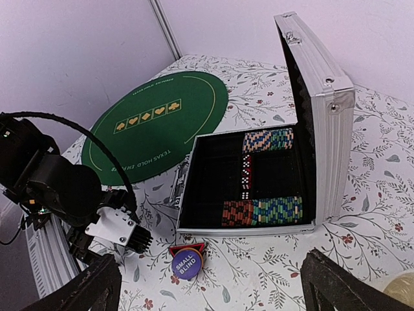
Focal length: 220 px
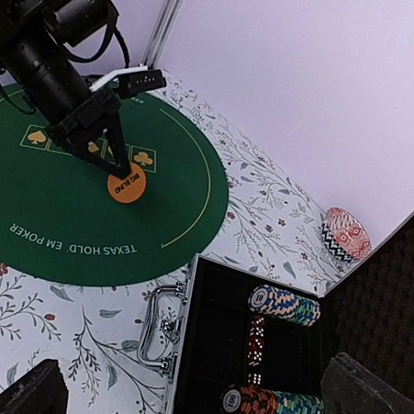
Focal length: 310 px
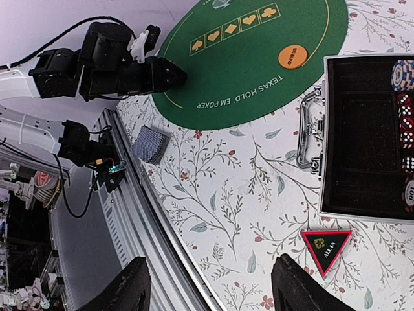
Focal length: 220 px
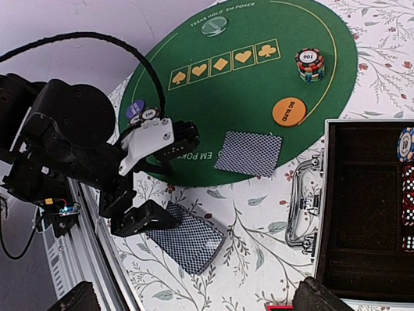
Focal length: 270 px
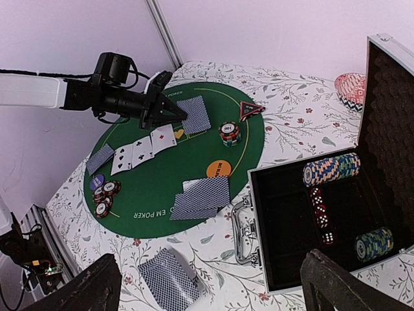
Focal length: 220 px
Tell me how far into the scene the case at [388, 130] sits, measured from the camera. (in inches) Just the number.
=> 9.0
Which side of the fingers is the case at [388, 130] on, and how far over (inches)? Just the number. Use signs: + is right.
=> 9.6
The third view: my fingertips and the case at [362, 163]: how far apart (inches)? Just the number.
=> 8.5
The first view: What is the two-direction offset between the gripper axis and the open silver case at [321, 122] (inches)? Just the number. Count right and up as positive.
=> [3.0, 1.9]
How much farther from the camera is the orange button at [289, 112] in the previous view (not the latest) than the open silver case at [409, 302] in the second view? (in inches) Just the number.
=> 3.2
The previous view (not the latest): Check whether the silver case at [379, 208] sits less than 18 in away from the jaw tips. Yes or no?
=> Yes.
